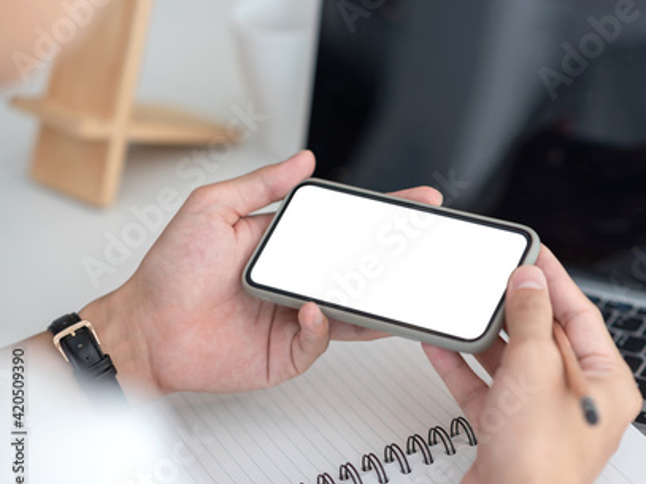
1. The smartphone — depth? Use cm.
69.7 cm
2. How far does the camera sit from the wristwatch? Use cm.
73.2 cm
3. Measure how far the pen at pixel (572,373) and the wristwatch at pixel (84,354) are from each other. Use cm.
28.5 cm
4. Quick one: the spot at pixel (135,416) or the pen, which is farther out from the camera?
The spot at pixel (135,416)
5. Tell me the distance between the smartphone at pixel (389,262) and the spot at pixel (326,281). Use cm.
3.6 cm
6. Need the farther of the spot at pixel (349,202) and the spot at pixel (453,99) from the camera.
The spot at pixel (453,99)
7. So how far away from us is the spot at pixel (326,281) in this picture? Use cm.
69.9 cm
